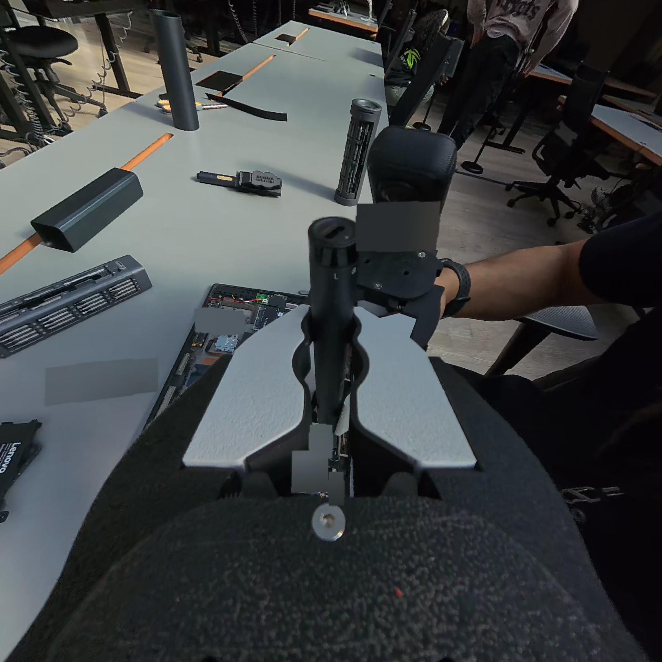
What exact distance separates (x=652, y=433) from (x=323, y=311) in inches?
12.66

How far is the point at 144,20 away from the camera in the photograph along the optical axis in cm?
437.9

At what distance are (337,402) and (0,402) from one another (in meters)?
0.360

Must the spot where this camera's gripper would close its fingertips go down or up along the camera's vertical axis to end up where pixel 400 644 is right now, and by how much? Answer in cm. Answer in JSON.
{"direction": "down", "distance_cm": 5.2}

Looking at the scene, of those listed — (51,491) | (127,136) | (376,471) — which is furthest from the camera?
(127,136)

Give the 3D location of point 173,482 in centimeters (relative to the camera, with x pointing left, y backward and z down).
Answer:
(3.3, -5.8, 3.2)

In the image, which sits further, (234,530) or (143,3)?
(143,3)

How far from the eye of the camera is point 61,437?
0.893 ft

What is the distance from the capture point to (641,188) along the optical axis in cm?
165.0

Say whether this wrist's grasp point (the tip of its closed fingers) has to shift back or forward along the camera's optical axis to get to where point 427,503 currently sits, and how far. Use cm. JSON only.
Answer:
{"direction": "back", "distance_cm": 9.2}

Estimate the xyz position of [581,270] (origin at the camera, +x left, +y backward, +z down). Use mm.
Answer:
(-313, -347, -76)

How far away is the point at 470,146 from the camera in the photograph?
11.673 ft

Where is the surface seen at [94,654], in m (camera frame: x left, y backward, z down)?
(0.031, -0.036, 0.042)

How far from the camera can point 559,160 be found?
7.575 feet

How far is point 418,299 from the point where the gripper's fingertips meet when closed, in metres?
0.084

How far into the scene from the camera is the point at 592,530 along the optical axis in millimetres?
255

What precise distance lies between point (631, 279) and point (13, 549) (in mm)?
639

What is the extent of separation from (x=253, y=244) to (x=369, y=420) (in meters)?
0.481

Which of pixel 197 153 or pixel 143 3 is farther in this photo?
pixel 143 3

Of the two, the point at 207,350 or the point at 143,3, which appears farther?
the point at 143,3

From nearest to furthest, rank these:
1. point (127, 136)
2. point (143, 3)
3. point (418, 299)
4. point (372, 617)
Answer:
point (372, 617) < point (418, 299) < point (127, 136) < point (143, 3)

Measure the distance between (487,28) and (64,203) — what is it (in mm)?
2692

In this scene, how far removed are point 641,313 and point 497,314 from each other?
227.1cm

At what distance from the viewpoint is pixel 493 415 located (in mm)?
73

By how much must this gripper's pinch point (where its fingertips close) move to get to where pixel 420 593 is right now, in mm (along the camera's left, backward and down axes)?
(-14, 102, 49)

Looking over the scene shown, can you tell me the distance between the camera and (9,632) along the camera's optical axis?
0.645 ft

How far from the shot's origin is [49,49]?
1.845 meters
